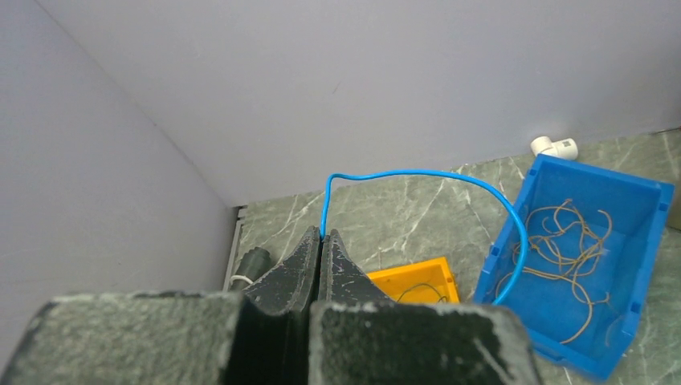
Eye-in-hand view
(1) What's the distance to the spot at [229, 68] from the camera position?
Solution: roughly 51.6cm
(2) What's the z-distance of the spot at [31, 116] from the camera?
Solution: roughly 39.6cm
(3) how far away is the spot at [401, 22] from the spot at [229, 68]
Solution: roughly 25.7cm
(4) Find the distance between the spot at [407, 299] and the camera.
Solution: roughly 52.9cm
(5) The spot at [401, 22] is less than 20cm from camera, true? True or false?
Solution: false
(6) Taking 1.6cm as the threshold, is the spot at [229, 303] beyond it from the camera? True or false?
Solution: true
